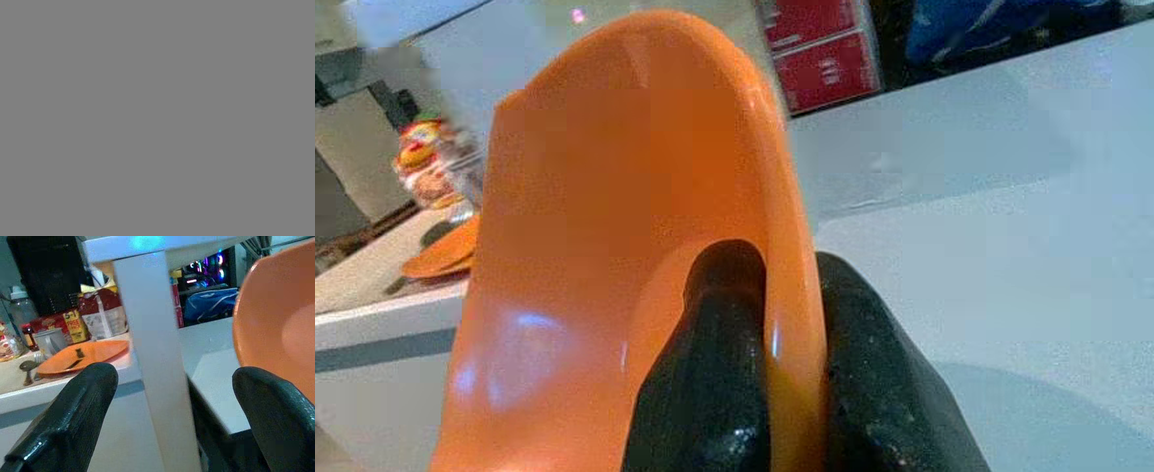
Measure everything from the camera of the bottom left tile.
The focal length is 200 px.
[INFO] farther item, the grey cup at (49,341) vs point (171,313): The grey cup at (49,341)
[INFO] farther item, point (205,298) vs point (52,327): Point (205,298)
[INFO] farther item, point (175,360) vs point (194,437): Point (194,437)
[INFO] farther item, point (283,447) vs point (143,387): Point (143,387)
[INFO] Euclidean point (205,298)–the grey cup at (49,341): 0.75m
[INFO] Distance (point (143,387), point (175,360)): 0.09m
[INFO] estimated 3D distance, point (52,327) to point (283,447): 0.77m
